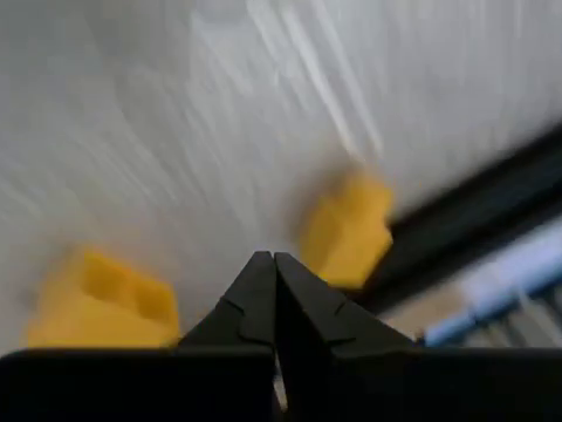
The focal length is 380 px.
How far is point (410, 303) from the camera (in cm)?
27.6
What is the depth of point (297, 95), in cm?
16.9
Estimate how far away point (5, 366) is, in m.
0.03
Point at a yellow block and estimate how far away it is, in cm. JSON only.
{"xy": [108, 308], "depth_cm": 17.5}
